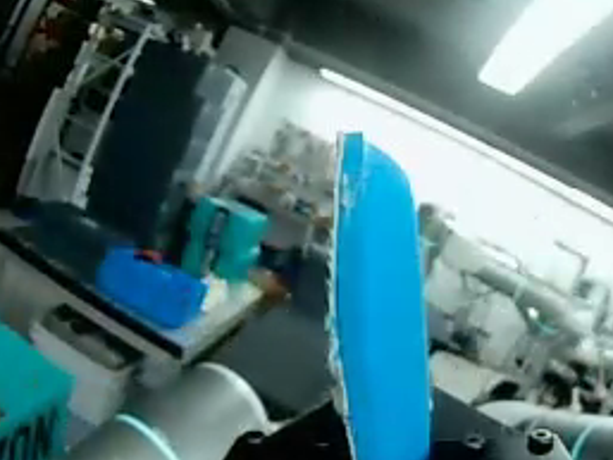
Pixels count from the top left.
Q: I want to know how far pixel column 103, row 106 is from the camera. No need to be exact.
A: The estimated depth of pixel column 103, row 106 from the camera is 409cm.
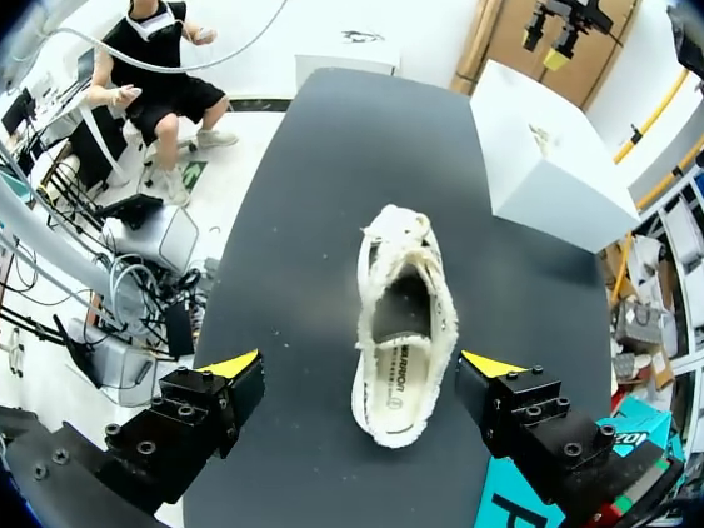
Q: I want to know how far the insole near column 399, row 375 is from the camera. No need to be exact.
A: The estimated depth of the insole near column 399, row 375 from the camera is 25cm.
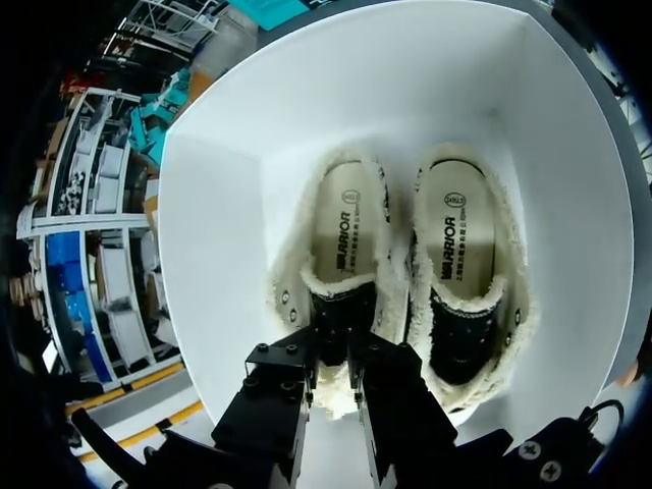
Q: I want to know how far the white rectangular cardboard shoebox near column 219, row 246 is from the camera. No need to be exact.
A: The estimated depth of the white rectangular cardboard shoebox near column 219, row 246 from the camera is 19cm.
